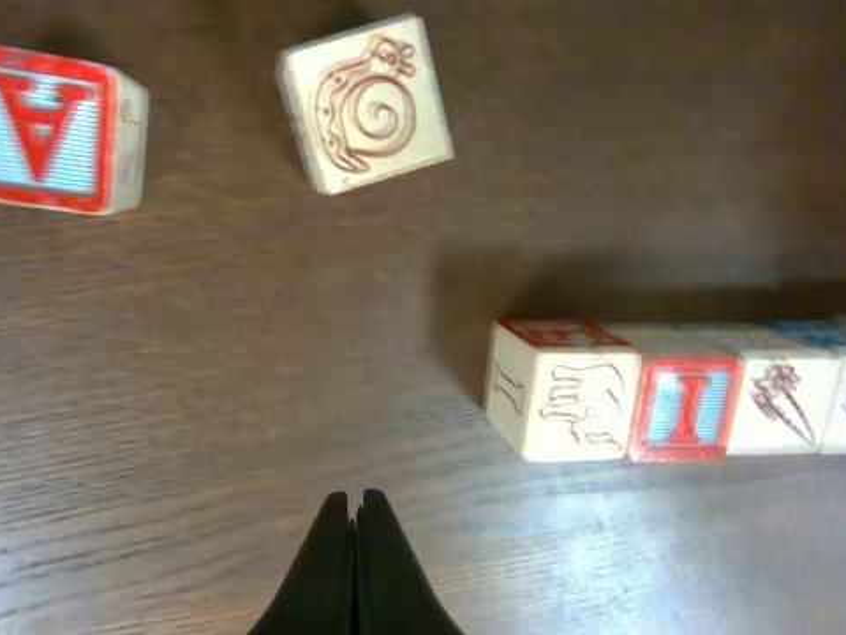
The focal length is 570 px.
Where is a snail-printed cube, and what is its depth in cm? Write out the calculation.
Pixel: (356, 78)
Endpoints: (344, 32), (388, 177)
Size in pixels = √((388 − 344)² + (177 − 32)²) = 152 px
True size ≈ 3.1 cm
Depth = focal length × true size ÷ size in pixels = 570 × 3.1 ÷ 152 = 11.6 cm
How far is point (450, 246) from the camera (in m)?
0.164
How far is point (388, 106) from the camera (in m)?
0.122
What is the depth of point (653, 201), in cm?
17.1
